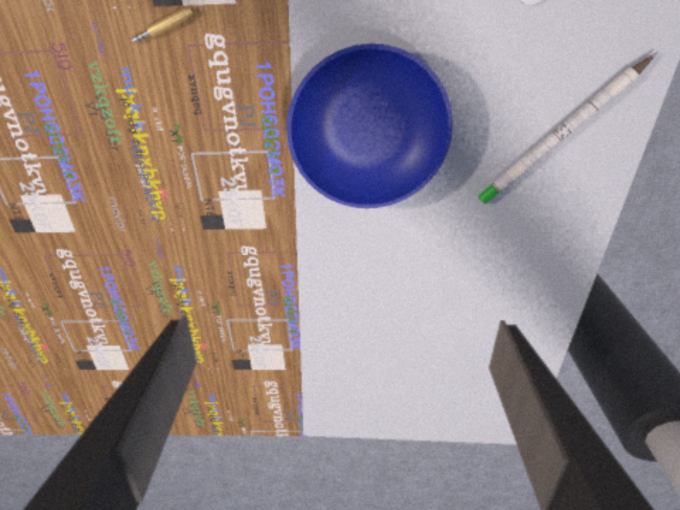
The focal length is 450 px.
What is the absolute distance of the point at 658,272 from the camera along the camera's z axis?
1.150m

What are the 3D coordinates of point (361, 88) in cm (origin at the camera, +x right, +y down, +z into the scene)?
(1.5, -11.3, 30.3)

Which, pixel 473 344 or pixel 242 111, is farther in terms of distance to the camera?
pixel 473 344

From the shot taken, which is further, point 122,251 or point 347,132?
point 122,251

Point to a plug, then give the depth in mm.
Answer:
[165,24], 284 mm

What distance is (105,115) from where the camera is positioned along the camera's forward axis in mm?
322

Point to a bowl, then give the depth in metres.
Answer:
(370, 125), 0.316 metres

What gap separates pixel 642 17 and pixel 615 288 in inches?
42.14

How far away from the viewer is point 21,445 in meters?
1.609

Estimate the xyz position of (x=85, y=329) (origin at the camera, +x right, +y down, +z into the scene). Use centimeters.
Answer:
(-24.8, 7.2, 43.2)

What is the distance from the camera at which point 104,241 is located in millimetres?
379

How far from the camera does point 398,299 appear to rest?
40.1 cm

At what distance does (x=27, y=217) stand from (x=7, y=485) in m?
1.968

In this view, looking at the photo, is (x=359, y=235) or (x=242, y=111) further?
(x=359, y=235)

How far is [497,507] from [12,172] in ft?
6.340

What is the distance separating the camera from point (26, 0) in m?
0.284

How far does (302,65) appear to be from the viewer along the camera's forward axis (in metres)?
0.300

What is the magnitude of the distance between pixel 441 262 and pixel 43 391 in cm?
44.3

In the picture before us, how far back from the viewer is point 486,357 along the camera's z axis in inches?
17.14

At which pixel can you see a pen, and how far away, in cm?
(565, 129), 31.0 cm
